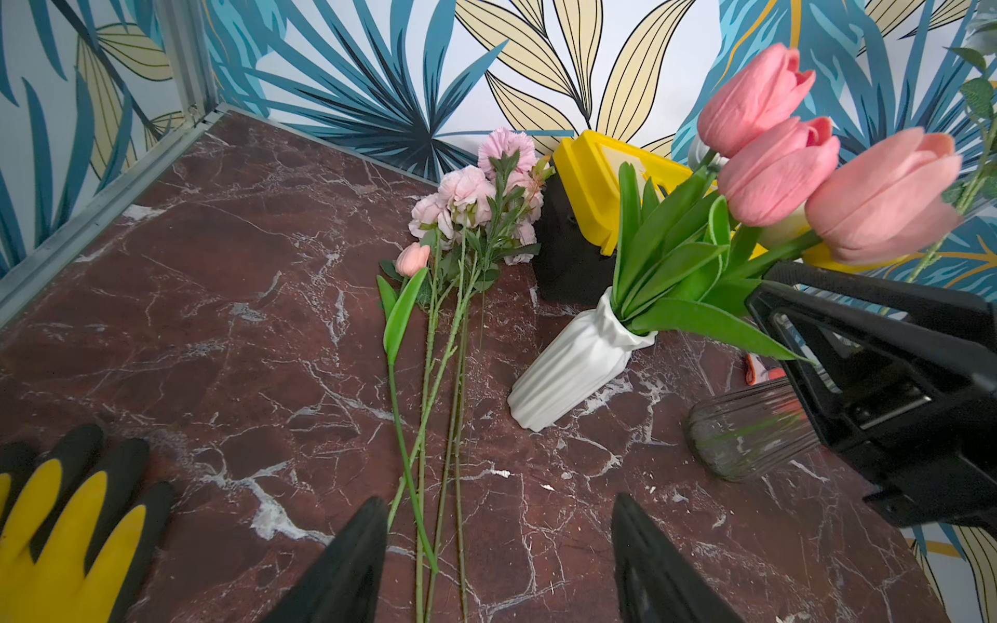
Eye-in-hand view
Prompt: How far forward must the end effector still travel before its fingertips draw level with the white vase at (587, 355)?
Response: 7.3 in

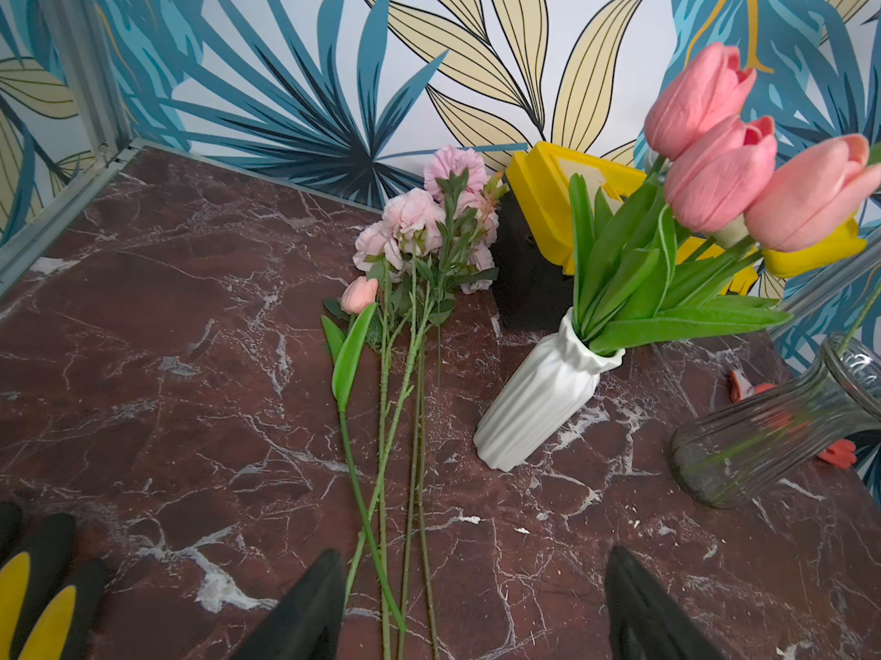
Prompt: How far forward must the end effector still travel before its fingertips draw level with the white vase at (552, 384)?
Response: 7.7 in

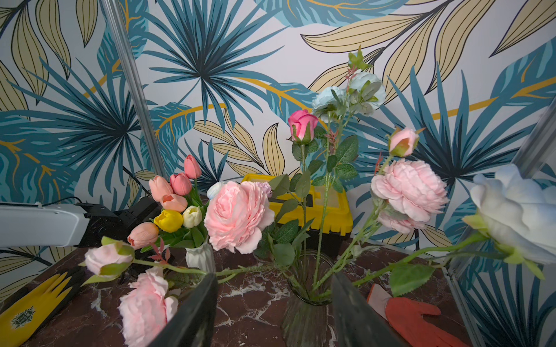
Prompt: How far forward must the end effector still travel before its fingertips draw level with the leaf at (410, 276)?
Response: 3.0 in

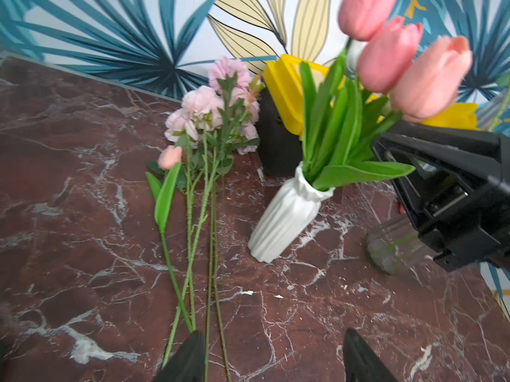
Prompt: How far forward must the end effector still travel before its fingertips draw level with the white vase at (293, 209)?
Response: 7.9 in

